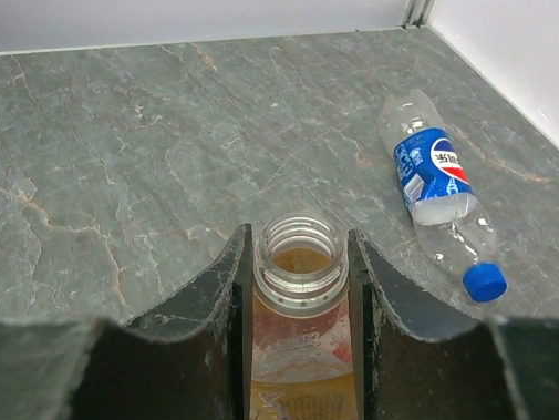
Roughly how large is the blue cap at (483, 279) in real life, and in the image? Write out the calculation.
Real span ≈ 3.2 cm
Endpoints: (476, 265), (493, 300)
Apparent span = √((493 - 476)² + (300 - 265)²) = 39 px
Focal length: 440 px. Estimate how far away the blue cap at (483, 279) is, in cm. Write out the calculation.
Distance = focal length · real span / apparent span = 440 · 3.2 / 39 = 36.1 cm
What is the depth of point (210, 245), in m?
0.365
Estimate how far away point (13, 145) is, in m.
0.401
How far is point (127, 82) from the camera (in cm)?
49.0
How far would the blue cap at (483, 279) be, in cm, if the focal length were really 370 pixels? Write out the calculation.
Distance = focal length · real span / apparent span = 370 · 3.2 / 39 = 30.4 cm
